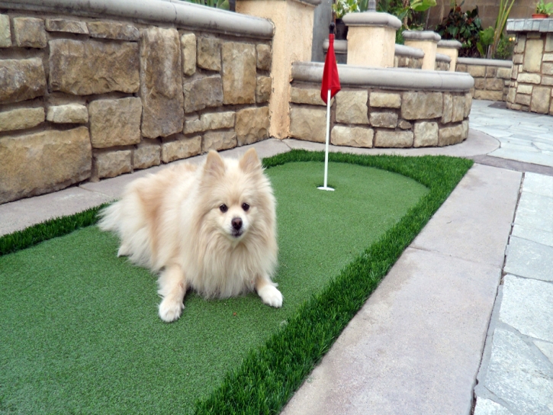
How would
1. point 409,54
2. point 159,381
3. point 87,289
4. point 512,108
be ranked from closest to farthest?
1. point 159,381
2. point 87,289
3. point 409,54
4. point 512,108

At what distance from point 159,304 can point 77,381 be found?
0.67 m

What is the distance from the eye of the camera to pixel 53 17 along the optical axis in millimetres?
3607

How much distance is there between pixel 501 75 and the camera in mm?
13719

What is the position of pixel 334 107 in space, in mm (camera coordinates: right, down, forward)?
(856, -1482, 6496)

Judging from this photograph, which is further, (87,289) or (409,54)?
(409,54)

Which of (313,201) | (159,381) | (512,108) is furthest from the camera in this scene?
(512,108)

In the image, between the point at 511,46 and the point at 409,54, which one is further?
the point at 511,46

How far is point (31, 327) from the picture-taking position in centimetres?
219

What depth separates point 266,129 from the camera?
6.65 meters

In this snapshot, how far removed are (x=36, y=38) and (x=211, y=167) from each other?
2255 millimetres

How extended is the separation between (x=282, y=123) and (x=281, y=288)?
14.5 ft

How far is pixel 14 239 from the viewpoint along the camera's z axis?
3.00 meters

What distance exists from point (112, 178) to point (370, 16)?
5.71 meters

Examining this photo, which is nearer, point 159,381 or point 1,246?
point 159,381

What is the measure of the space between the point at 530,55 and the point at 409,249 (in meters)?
10.4

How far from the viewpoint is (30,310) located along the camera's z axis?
2.33 m

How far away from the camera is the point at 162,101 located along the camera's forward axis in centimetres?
473

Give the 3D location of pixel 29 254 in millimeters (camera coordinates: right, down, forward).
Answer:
(-1644, 312, 2926)

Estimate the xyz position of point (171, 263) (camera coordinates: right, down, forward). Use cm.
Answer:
(-64, 34, 267)

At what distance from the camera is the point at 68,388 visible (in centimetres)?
181

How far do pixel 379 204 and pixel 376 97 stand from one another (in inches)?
102

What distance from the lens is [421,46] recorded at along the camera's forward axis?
39.2ft
